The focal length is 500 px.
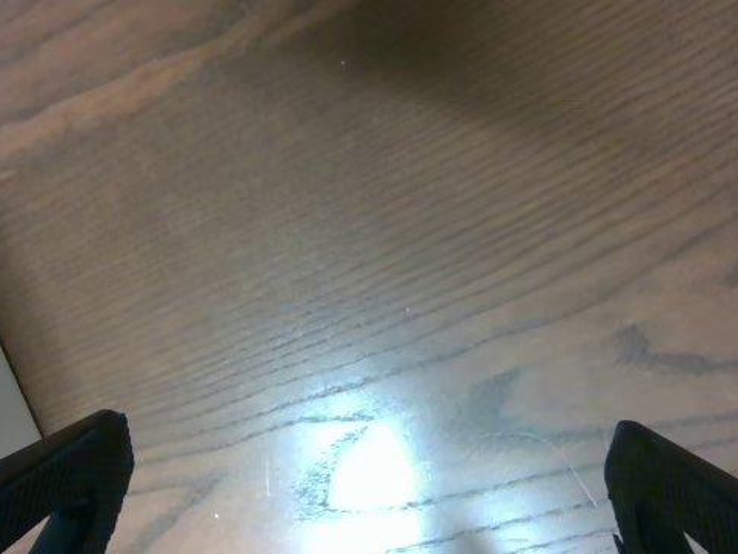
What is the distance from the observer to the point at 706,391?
23.0cm

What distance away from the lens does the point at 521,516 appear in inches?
9.73

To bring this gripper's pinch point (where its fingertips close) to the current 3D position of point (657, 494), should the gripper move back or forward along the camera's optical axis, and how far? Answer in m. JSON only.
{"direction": "back", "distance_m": 0.017}

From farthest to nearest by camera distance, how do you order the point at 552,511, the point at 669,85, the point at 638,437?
the point at 552,511 > the point at 669,85 > the point at 638,437

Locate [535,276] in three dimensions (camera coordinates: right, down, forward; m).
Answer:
(0.076, 0.000, 0.228)

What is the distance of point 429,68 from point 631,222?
11.2cm

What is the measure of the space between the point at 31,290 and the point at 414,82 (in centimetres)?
21.5

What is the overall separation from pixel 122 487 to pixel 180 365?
161 millimetres

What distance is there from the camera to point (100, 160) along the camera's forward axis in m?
0.236

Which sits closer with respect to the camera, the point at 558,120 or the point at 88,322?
the point at 558,120

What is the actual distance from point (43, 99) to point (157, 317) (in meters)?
0.117

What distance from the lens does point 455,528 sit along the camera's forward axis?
25.1 centimetres

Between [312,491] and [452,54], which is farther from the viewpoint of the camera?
[312,491]

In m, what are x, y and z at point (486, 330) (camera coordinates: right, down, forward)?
(0.055, 0.025, 0.234)

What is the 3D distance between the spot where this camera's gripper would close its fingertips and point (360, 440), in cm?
16.0

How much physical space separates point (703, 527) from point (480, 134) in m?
0.181

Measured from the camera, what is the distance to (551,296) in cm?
22.9

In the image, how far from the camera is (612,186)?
0.719 ft

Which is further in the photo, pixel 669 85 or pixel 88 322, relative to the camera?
pixel 88 322

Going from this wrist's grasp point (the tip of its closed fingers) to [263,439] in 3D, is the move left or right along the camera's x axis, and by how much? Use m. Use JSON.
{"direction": "left", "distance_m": 0.052}

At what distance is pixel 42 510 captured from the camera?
0.073 meters

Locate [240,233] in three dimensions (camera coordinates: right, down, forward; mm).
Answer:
(-61, -21, 236)

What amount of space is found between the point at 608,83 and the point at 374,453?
20.0cm

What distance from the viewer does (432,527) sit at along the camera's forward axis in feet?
0.826

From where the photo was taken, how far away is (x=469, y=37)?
214 mm

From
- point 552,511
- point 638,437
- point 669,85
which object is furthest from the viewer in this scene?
point 552,511

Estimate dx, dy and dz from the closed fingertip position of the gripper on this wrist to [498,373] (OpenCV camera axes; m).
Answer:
(0.063, 0.011, 0.142)
